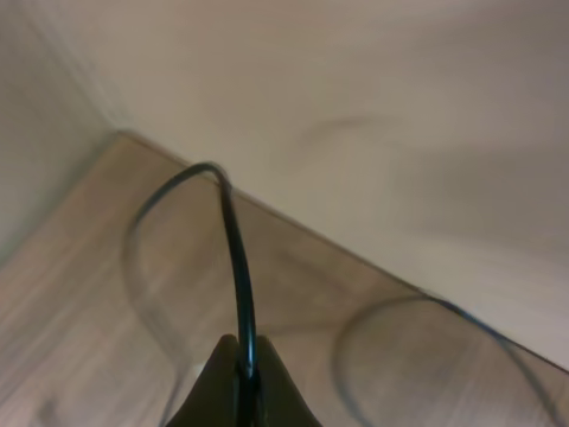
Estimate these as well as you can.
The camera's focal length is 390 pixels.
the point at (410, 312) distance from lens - 15.7 inches
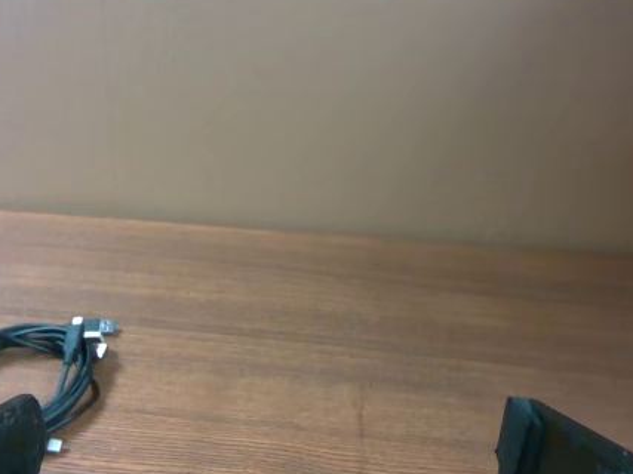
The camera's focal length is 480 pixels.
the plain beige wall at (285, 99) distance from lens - 23.0 inches
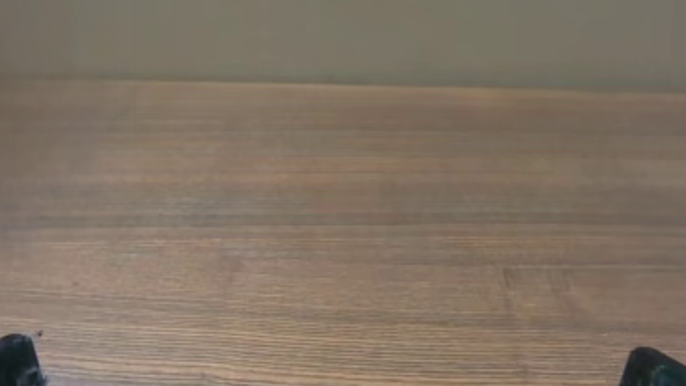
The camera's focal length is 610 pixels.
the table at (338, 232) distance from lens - 16.3 inches
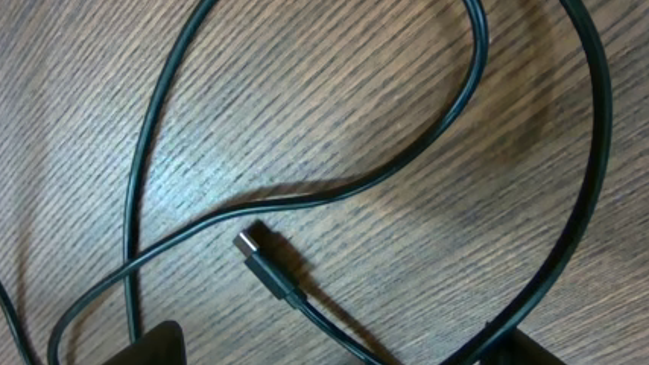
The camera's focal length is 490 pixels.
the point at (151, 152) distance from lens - 6.0 inches
